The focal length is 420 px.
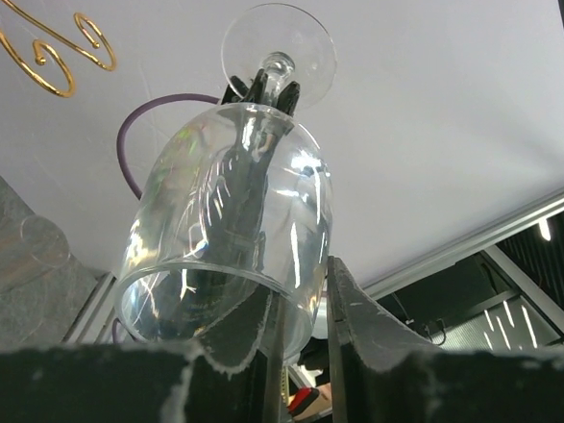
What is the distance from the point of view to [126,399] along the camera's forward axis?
0.104 feet

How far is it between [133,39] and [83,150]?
202 millimetres

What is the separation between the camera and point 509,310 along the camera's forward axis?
14.245ft

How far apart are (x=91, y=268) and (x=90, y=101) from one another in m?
0.315

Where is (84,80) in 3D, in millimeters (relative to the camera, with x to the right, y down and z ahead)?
(-307, -205, 673)

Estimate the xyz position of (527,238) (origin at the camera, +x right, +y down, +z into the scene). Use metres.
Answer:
(2.587, 0.289, 4.163)

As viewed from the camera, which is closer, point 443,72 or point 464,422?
point 464,422

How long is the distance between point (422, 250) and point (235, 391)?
33.42 inches

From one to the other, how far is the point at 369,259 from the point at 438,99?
33.7cm

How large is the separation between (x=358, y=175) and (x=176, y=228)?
2.181 feet

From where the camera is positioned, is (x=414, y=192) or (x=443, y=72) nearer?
(x=443, y=72)

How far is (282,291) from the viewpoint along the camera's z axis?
0.112 meters

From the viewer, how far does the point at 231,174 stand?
0.453 ft

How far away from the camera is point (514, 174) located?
771 millimetres

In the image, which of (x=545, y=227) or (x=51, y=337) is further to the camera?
(x=545, y=227)

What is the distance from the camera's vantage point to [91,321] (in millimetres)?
716

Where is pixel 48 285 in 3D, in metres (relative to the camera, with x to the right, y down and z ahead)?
(-0.358, 0.114, 0.667)

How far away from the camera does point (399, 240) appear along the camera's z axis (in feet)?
2.713

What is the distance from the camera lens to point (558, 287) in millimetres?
3883

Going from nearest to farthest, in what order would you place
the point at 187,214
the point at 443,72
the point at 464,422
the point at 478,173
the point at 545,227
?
1. the point at 464,422
2. the point at 187,214
3. the point at 443,72
4. the point at 478,173
5. the point at 545,227

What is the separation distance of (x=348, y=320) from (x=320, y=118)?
656 mm

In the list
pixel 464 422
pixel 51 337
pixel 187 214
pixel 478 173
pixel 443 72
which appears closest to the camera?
pixel 464 422

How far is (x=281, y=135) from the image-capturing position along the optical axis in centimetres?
15.5
